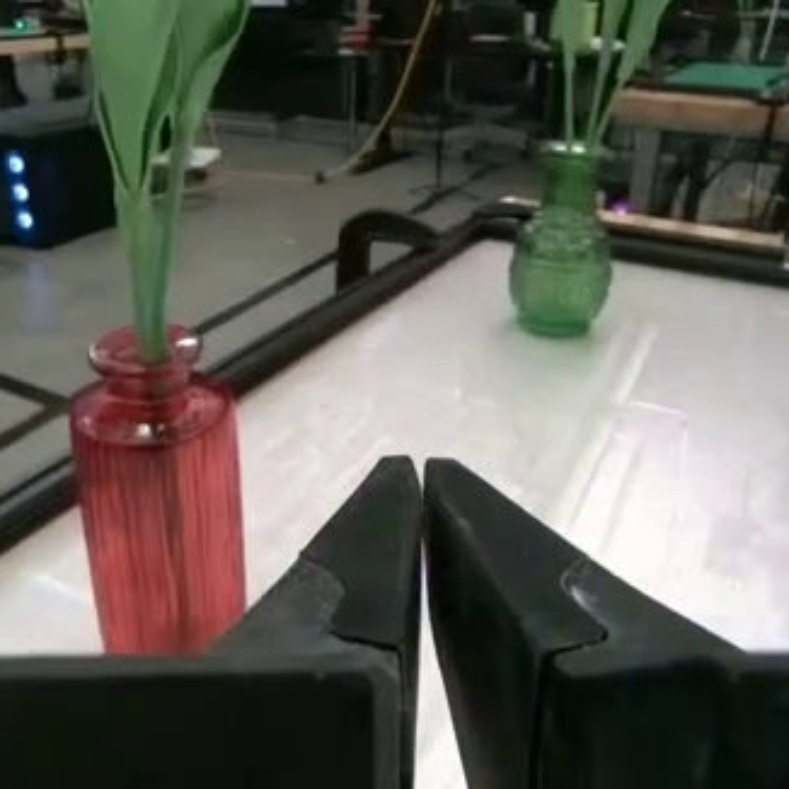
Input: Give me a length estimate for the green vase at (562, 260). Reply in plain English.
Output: In the real world, the longest dimension of the green vase at (562, 260) is about 13.5 centimeters.
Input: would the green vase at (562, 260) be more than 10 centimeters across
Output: nope
